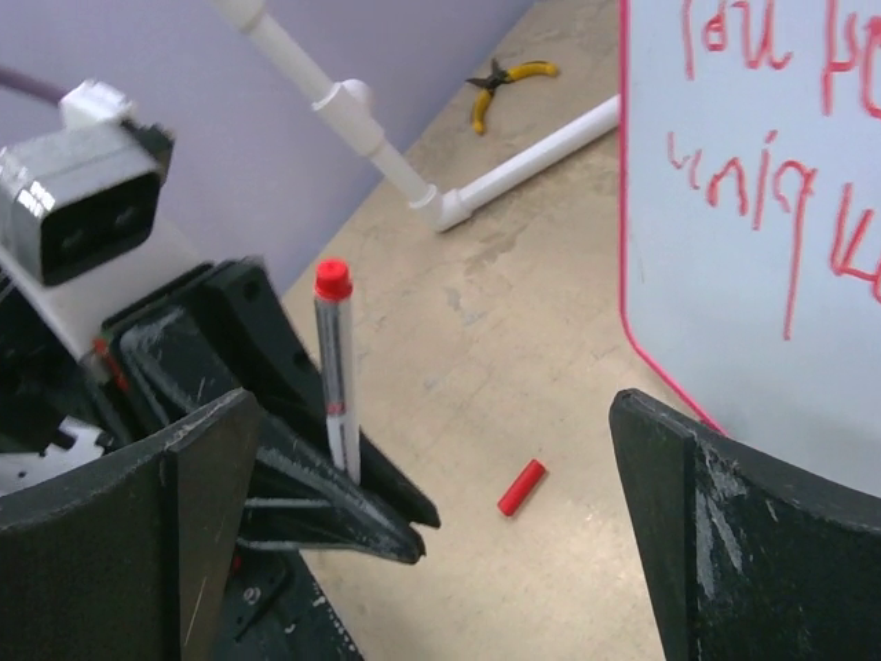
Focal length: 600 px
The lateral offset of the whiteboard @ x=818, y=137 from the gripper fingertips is 13cm to the right.
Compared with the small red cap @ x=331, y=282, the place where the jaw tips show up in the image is lower.
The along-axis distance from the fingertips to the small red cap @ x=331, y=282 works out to 4cm.
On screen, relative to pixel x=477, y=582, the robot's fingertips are higher.
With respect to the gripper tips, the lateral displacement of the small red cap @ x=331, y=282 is 3cm to the left.
